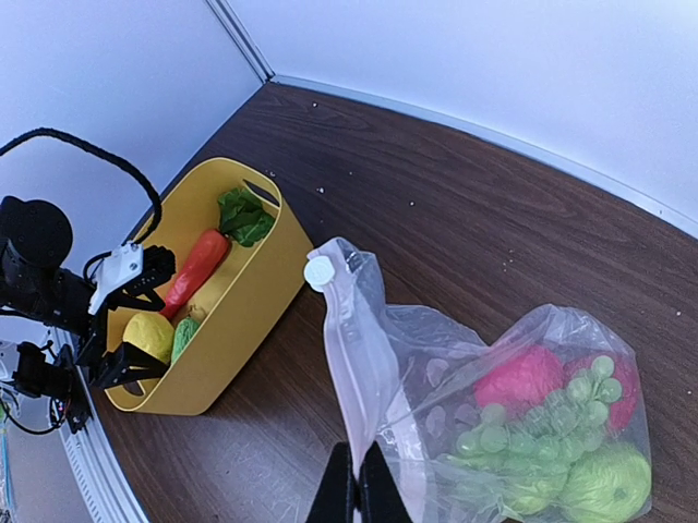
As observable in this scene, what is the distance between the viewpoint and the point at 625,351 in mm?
280

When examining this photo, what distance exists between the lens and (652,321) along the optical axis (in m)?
0.286

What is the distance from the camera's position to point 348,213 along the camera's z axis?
48.2 cm

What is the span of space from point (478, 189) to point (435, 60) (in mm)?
185

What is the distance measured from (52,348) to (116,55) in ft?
2.076

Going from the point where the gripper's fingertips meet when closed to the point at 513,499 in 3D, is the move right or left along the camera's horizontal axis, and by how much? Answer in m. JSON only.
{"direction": "right", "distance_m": 0.122}

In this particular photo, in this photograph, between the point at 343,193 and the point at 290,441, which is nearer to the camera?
the point at 290,441

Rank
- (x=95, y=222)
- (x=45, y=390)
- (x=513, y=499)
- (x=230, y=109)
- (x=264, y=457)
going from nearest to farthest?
(x=513, y=499)
(x=264, y=457)
(x=45, y=390)
(x=95, y=222)
(x=230, y=109)

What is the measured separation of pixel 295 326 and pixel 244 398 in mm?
108

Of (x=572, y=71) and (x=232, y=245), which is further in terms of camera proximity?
(x=232, y=245)

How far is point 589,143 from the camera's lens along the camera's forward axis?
367mm

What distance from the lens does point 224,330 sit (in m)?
0.360

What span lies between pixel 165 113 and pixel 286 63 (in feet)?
0.914

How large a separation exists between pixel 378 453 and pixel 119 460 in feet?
1.856

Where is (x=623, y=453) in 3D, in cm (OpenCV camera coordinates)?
(20.9, 15.1, 20.7)

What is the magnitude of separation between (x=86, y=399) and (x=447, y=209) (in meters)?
0.671

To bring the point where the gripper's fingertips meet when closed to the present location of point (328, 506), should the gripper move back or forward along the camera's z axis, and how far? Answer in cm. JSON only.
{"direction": "back", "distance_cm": 2.8}

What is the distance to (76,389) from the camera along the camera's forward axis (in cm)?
51.6

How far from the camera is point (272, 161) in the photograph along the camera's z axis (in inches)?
23.36

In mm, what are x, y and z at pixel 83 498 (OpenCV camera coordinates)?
(-455, 402, 412)

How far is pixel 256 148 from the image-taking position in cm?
62.9

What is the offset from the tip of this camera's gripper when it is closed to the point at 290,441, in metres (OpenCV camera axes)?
(-0.071, 0.145, 0.274)

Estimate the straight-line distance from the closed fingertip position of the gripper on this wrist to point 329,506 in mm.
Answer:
30

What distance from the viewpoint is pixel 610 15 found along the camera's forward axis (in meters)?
0.227

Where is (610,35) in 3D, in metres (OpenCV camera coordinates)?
(0.239, -0.209, 0.243)

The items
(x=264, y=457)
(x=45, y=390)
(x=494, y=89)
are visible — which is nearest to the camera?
(x=264, y=457)

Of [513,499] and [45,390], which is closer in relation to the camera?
[513,499]
